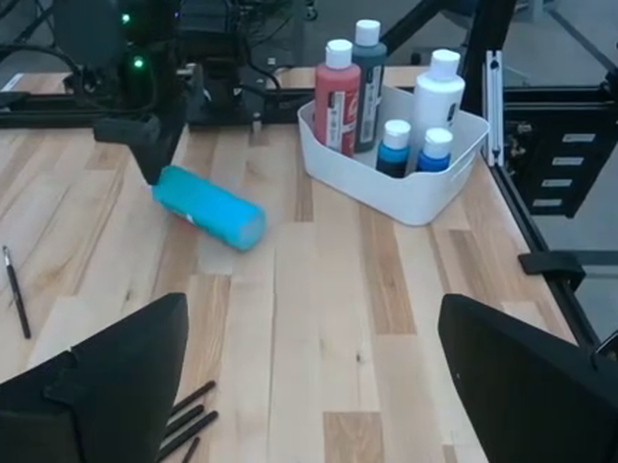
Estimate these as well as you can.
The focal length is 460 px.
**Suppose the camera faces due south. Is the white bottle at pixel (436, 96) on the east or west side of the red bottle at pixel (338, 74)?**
West

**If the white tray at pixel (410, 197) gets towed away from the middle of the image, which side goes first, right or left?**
Right

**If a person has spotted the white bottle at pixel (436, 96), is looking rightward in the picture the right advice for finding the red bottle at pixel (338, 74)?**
No

